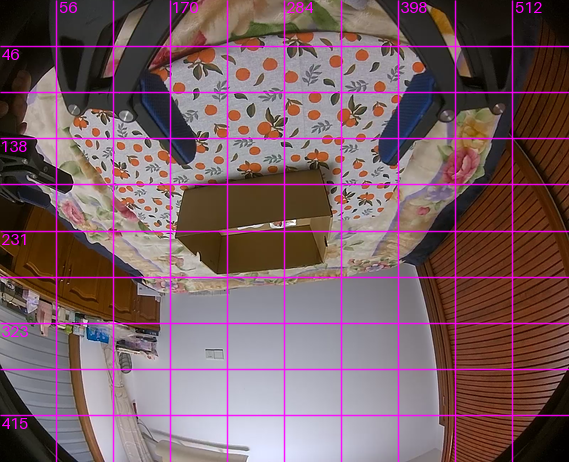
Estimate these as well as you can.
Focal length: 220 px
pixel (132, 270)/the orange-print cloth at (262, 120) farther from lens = Pixel (132, 270).
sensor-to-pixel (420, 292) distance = 1.75 metres.
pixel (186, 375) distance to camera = 1.52 metres.
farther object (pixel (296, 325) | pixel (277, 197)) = Pixel (296, 325).
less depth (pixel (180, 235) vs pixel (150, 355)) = Pixel (180, 235).
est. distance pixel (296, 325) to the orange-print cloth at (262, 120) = 1.75 metres.
